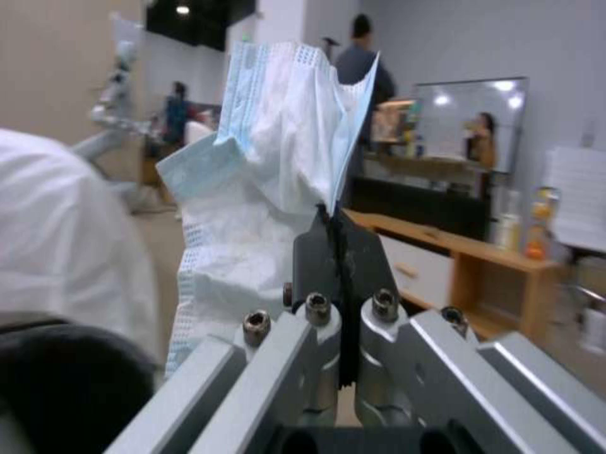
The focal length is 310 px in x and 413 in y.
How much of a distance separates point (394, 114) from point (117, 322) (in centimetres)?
298.8

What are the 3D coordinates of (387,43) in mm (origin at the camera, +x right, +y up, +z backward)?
(1328, 2159, -4875)

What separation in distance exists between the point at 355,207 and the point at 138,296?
163.3 cm

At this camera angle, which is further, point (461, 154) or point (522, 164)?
point (522, 164)

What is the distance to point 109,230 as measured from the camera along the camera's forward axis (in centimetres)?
56.3

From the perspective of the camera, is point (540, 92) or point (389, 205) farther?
point (540, 92)

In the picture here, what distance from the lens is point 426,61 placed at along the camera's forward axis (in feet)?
14.593

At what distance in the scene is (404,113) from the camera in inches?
119.08

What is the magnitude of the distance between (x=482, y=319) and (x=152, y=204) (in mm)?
3166

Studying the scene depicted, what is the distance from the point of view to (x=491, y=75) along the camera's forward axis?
3.866 meters

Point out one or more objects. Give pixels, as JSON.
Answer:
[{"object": "face mask", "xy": [265, 190]}]

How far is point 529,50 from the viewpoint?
3.577 m

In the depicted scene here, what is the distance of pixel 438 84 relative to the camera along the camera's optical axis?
4311 mm

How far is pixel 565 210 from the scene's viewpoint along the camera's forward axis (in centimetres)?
227.2

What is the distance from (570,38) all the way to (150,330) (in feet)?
14.750

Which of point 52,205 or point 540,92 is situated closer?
point 52,205

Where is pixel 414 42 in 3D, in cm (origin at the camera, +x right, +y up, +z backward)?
(164.0, 203.2, -457.2)

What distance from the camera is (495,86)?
3798mm
